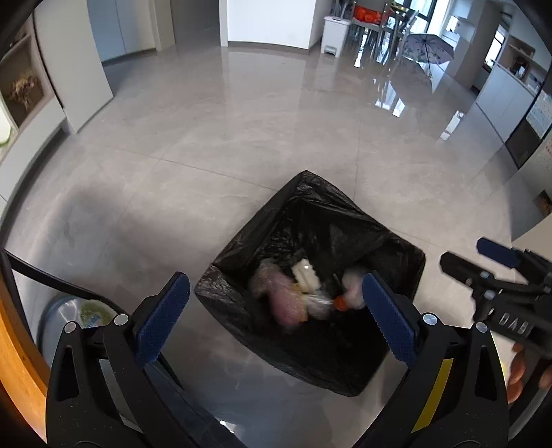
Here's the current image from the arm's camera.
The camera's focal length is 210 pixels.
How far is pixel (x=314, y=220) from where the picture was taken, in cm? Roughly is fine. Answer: 47 centimeters from the camera.
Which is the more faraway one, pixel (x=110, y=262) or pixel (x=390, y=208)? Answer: Pixel (x=390, y=208) is deeper.
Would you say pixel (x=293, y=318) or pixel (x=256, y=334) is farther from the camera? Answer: Pixel (x=293, y=318) sits farther back.
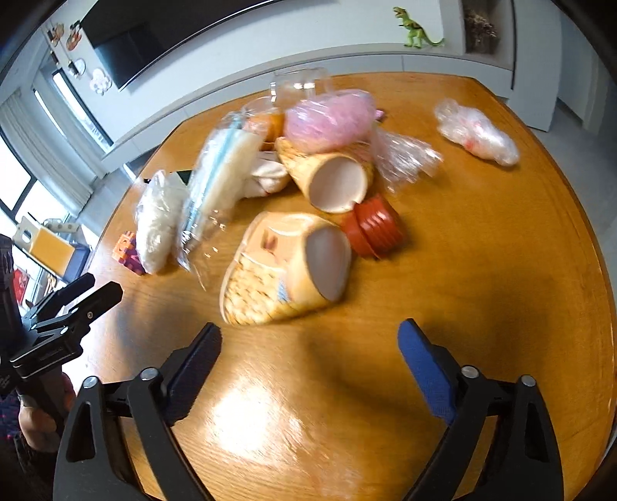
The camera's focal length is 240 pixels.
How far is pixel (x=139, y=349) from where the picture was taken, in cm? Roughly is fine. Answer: 17 centimeters from the camera.
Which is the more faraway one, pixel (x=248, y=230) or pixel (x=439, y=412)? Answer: Pixel (x=248, y=230) is deeper.
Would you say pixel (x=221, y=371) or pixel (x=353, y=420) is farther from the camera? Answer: Pixel (x=221, y=371) sits farther back.
